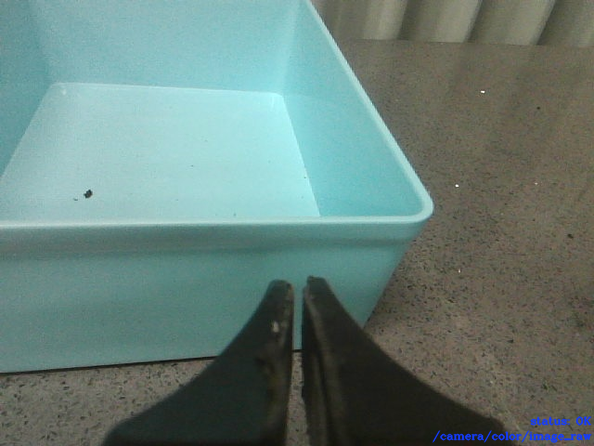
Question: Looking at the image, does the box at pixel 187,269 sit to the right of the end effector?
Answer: no

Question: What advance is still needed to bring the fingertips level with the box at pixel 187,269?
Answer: 0.064 m

